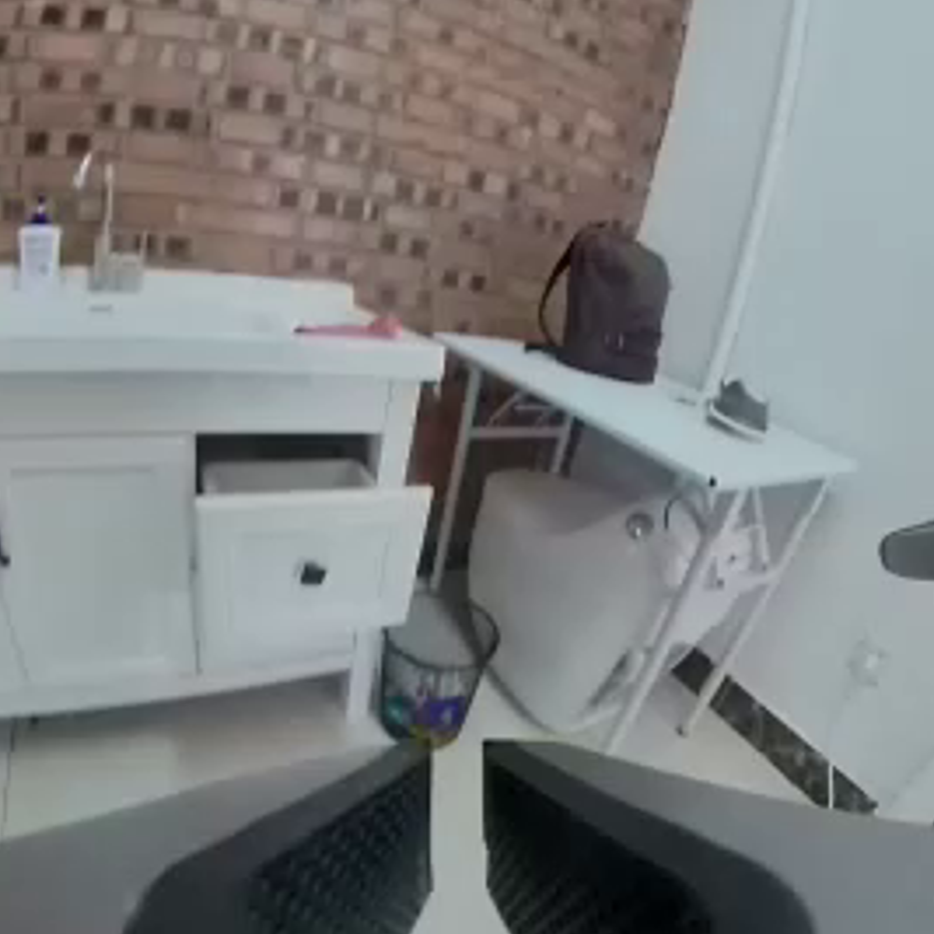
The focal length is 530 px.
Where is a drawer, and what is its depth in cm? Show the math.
Pixel: (292, 564)
Edge pixels: (196, 578), (413, 571)
Apparent span = sqrt((413 - 196)^2 + (578 - 571)^2) = 217 px
Physical span ≈ 28.5 cm
Distance = focal length * physical span / apparent span = 530 * 28.5 / 217 = 69.6 cm
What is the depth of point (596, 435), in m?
1.662
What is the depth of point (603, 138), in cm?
127.6
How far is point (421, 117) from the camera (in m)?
1.037
